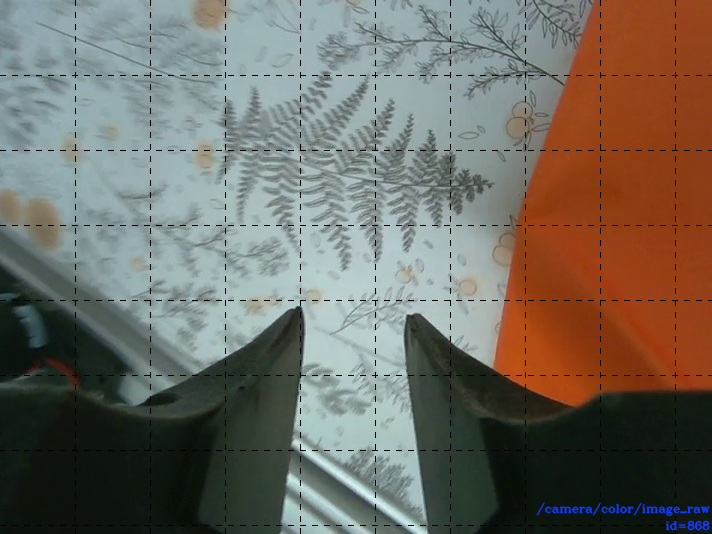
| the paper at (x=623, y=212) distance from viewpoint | 189 mm |
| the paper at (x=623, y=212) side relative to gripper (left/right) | Right |
